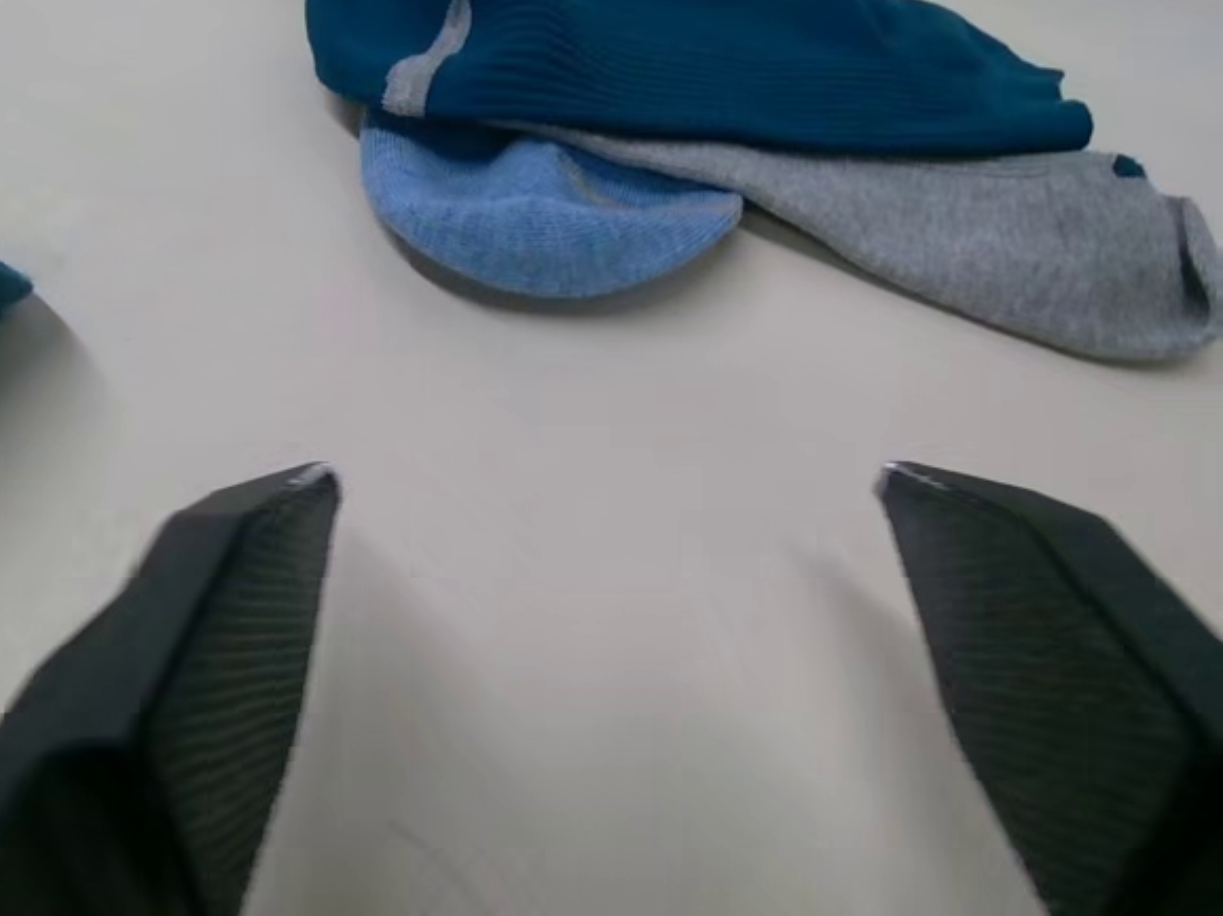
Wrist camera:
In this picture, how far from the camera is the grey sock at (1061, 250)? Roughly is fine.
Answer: 7 in
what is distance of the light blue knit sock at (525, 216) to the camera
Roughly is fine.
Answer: 6 in
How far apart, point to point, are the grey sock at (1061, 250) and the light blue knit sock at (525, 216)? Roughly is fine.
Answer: 5 in
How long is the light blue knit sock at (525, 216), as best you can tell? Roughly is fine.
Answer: 3 in
